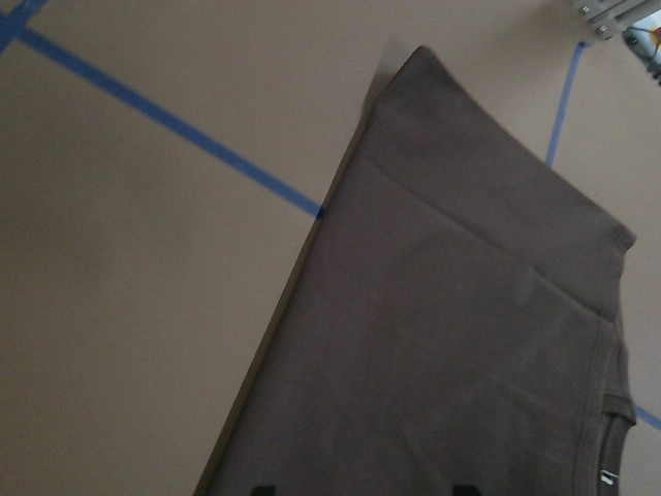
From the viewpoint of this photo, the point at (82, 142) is 277 mm away.
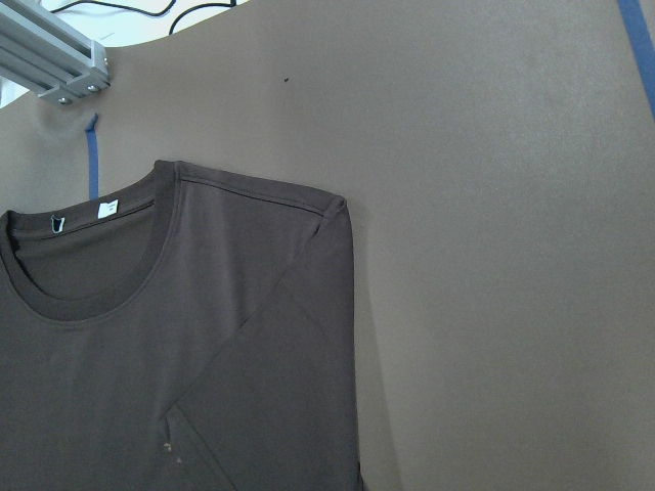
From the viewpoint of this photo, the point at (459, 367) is 269 mm away.
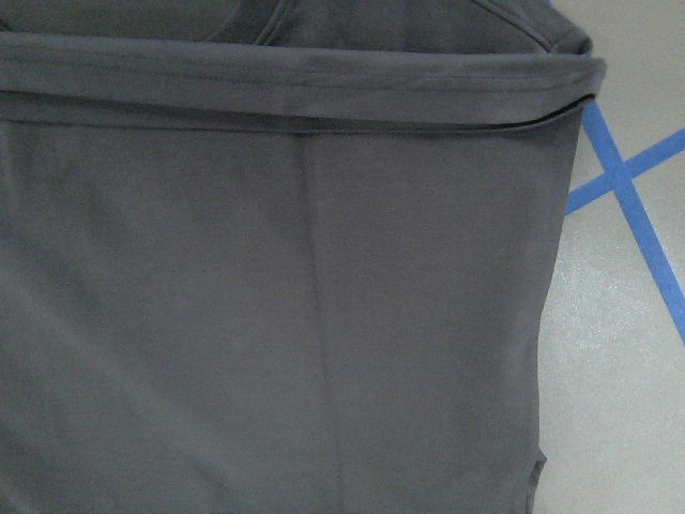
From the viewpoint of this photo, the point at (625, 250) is 259 mm away.
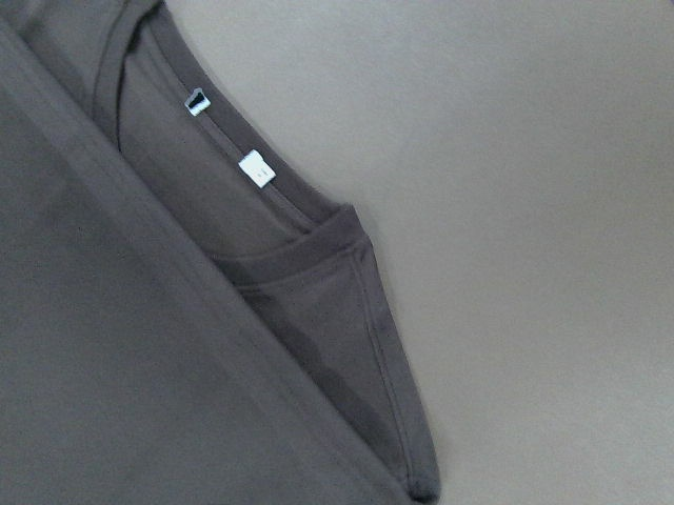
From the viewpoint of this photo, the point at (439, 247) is 265 mm away.
